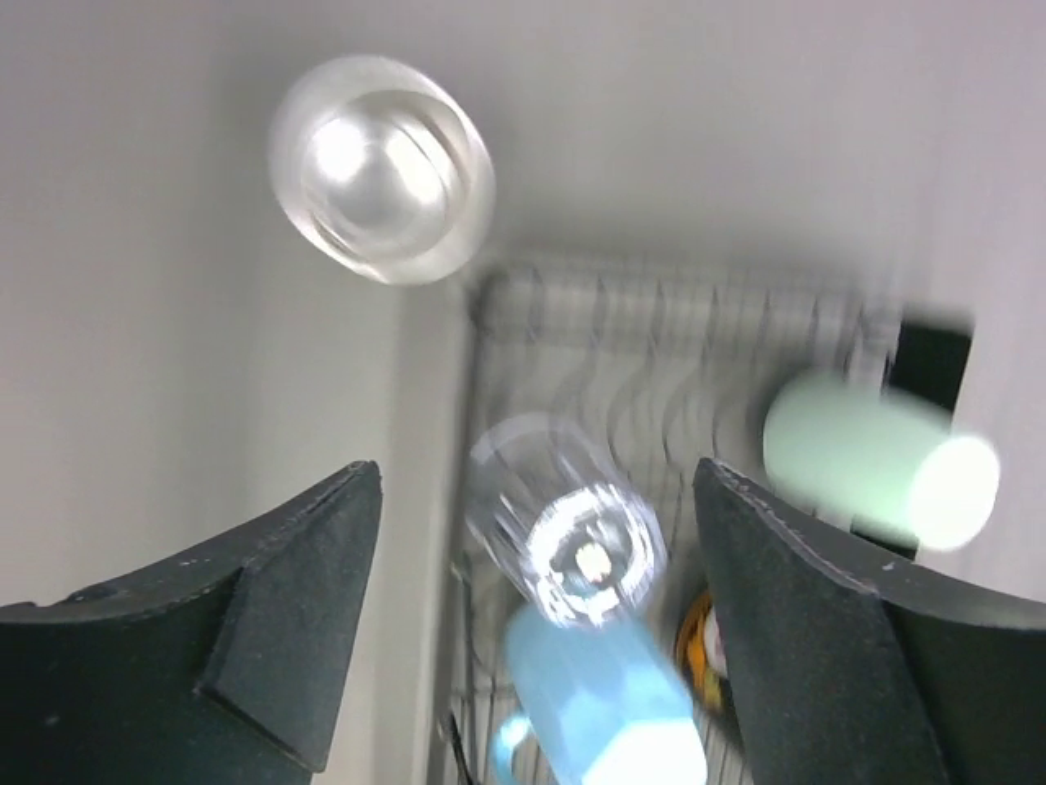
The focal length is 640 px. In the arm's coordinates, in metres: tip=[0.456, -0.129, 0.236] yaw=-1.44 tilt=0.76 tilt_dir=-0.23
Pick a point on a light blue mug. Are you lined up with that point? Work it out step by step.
Light blue mug: pixel (608, 707)
Going straight down, the gripper lands at: (415, 367)
Error right in the picture ≈ 0.068 m
Error up in the picture ≈ -0.149 m
Picture right, in the arm's axes = (cos(yaw), sin(yaw)) = (cos(-1.44), sin(-1.44)) = (0.130, -0.991)
Picture up, in the arm's axes = (-sin(yaw), cos(yaw)) = (0.991, 0.130)
Move = error right * picture right + error up * picture up = 0.068 * (0.130, -0.991) + (-0.149) * (0.991, 0.130) = (-0.139, -0.087) m
Goal = tip + move = (0.456, -0.129) + (-0.139, -0.087) = (0.317, -0.216) m
Length of the move = sqrt((-0.139)^2 + (-0.087)^2) = 0.164 m
Lined up (within 0.02 m)? 0.164 >= 0.02, so no
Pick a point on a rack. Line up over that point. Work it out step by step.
Rack: pixel (662, 358)
Going straight down, the gripper lands at: (415, 367)
Error right in the picture ≈ 0.143 m
Error up in the picture ≈ -0.001 m
Picture right, in the arm's axes = (cos(yaw), sin(yaw)) = (cos(-1.44), sin(-1.44)) = (0.130, -0.991)
Picture up, in the arm's axes = (-sin(yaw), cos(yaw)) = (0.991, 0.130)
Move = error right * picture right + error up * picture up = 0.143 * (0.130, -0.991) + (-0.001) * (0.991, 0.130) = (0.018, -0.142) m
Goal = tip + move = (0.456, -0.129) + (0.018, -0.142) = (0.474, -0.271) m
Length of the move = sqrt(0.018^2 + (-0.142)^2) = 0.143 m
Lined up already (within 0.02 m)? 0.143 >= 0.02, so no
